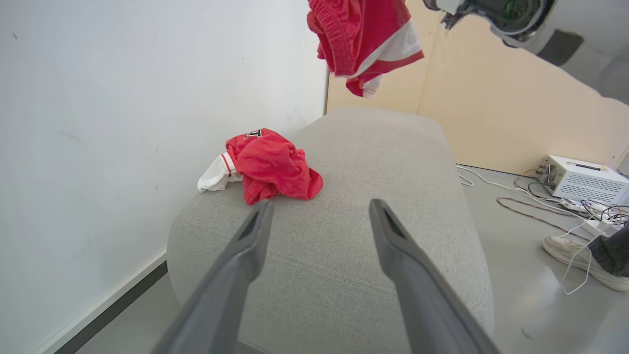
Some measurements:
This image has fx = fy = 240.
How much farther into the scene does the point at (243, 131) lie than the point at (82, 20)? Roughly is fine.
524 mm

How much farther into the scene does the point at (503, 116) lie than the seat at pixel (392, 162)? Roughly is fine.
840 mm

How much farther into the scene does the point at (544, 191) lie than the point at (510, 303)? Roughly is fine.
656 mm

How much farther into the scene does the point at (153, 290) lie than the point at (399, 266)? Roughly is fine.
574 mm

